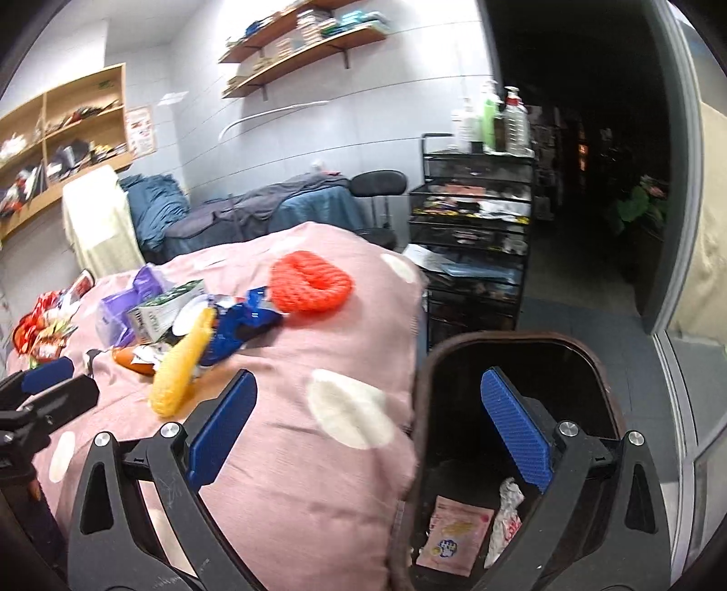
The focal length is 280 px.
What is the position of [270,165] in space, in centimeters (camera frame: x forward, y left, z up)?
(175.4, 69.9, 90.8)

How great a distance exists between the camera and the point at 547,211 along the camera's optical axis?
2541mm

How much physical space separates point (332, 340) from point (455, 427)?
26.4 cm

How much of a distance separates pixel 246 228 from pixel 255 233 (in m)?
0.04

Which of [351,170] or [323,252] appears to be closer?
[323,252]

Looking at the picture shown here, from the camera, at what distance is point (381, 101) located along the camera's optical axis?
46.22 inches

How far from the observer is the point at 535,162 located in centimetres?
61.7

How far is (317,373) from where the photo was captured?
0.627ft

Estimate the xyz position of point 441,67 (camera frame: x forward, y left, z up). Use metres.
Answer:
(0.937, -0.333, 1.037)

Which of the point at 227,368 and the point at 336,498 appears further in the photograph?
the point at 227,368

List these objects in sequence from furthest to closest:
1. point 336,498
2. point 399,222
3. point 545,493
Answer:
point 399,222 > point 336,498 > point 545,493

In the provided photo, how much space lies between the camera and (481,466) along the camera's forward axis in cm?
41.0

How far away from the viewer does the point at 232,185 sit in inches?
81.82

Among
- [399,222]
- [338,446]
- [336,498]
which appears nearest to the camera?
[336,498]

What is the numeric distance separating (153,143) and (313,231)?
10.245ft

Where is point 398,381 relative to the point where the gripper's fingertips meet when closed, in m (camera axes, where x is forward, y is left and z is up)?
(0.133, -0.027, -0.049)

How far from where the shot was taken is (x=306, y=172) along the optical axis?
162.5cm

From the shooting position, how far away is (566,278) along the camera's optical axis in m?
1.59

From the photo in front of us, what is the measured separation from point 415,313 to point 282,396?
241mm

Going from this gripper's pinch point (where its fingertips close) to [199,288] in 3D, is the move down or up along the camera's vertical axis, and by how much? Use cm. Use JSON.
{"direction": "up", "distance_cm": 4.4}

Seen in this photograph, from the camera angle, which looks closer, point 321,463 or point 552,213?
point 321,463

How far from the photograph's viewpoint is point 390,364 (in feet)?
0.89

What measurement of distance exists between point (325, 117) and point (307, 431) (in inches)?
64.98

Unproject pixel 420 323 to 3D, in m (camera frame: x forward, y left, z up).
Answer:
(0.406, -0.076, -0.044)

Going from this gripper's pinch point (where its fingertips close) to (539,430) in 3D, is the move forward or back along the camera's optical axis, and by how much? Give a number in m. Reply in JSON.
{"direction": "back", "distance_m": 0.063}

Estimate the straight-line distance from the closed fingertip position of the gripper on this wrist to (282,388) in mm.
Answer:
87

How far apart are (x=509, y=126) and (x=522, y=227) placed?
0.32 meters
